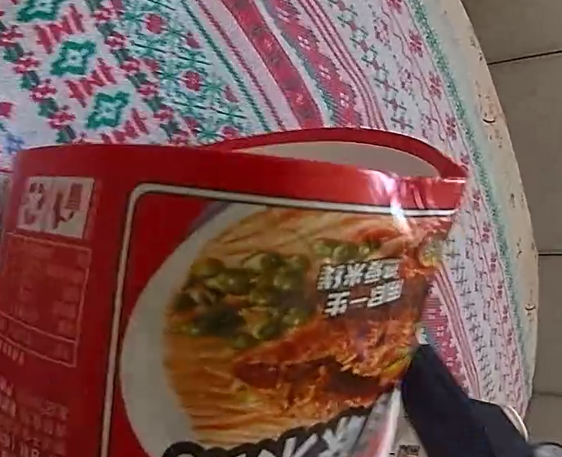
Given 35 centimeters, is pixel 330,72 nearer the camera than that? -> yes
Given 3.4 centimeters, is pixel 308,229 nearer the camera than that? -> no
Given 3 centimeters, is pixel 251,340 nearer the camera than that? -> no
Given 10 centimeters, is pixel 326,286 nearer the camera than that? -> yes
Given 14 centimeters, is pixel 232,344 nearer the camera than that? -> yes
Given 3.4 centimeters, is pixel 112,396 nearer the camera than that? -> no
